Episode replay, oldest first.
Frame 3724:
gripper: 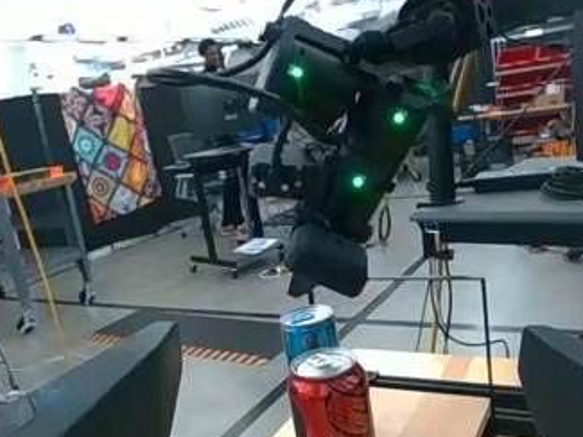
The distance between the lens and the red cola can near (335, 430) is 0.45m.
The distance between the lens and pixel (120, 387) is 0.08m.
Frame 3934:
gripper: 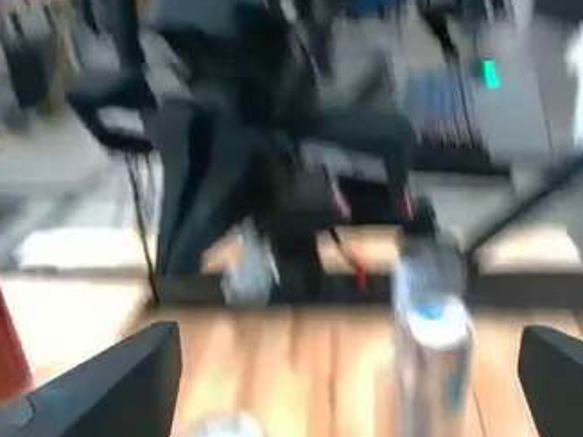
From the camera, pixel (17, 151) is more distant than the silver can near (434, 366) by 3.44m.
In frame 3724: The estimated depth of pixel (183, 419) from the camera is 2.46m.
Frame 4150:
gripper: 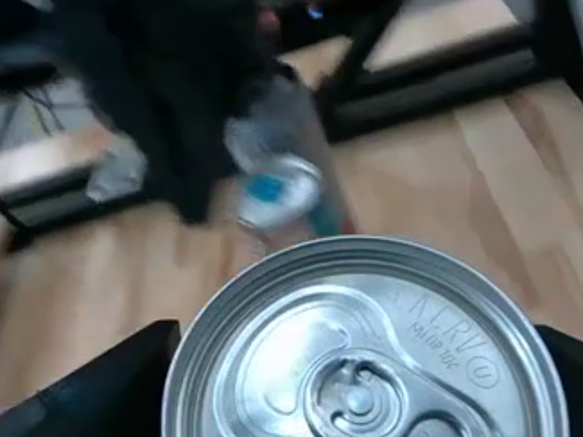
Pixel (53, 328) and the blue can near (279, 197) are 0.28m apart.
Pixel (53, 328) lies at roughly 0.49m from the camera.
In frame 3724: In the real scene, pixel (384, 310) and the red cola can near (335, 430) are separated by 3.01m, point to point.
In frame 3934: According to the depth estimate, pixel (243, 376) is 0.57m from the camera.
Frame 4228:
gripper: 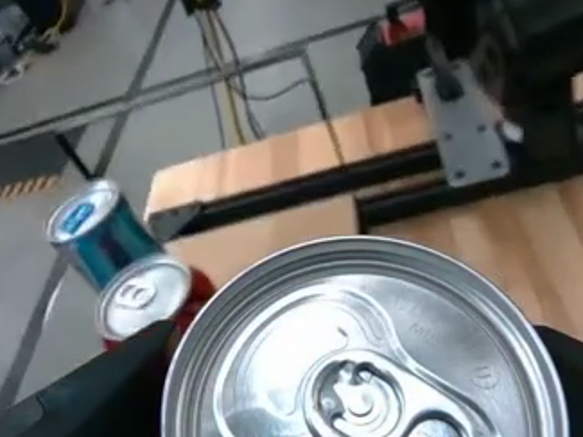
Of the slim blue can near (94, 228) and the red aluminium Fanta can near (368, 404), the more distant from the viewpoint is the slim blue can.
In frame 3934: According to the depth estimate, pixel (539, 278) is 0.68m from the camera.
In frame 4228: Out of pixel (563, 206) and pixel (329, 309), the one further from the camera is pixel (563, 206).
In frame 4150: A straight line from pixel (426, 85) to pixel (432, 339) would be 0.48m long.
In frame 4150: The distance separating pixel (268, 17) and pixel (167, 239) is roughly 0.33m.
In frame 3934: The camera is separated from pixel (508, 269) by 0.70m.
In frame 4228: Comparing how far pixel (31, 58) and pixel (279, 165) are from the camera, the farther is pixel (31, 58).
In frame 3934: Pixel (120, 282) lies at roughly 0.68m from the camera.
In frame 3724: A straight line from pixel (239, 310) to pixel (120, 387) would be 3.70m long.
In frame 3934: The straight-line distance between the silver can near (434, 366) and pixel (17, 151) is 3.97m.
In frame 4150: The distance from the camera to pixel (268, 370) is 0.08m.
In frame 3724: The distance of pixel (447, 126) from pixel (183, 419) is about 1.88m.
